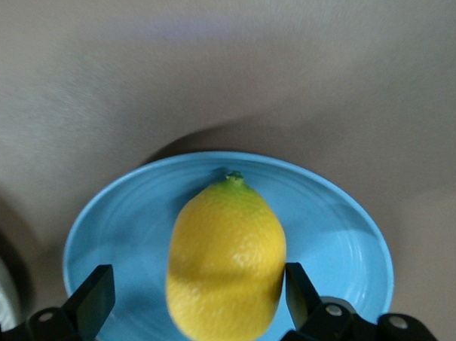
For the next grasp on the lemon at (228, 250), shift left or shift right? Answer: Right.
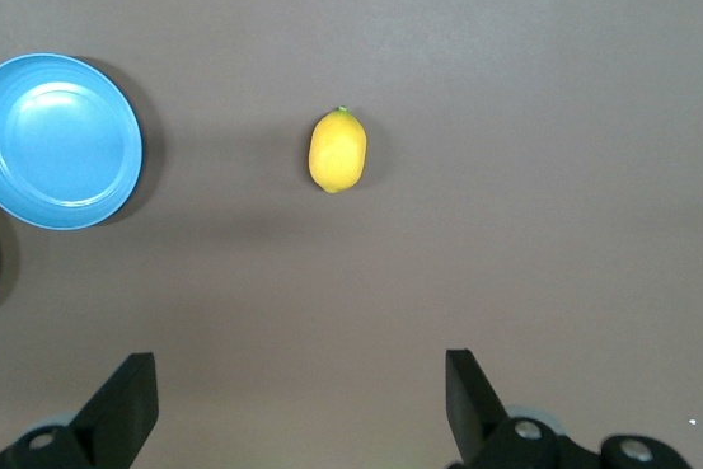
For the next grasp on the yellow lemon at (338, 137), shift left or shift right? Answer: Right.
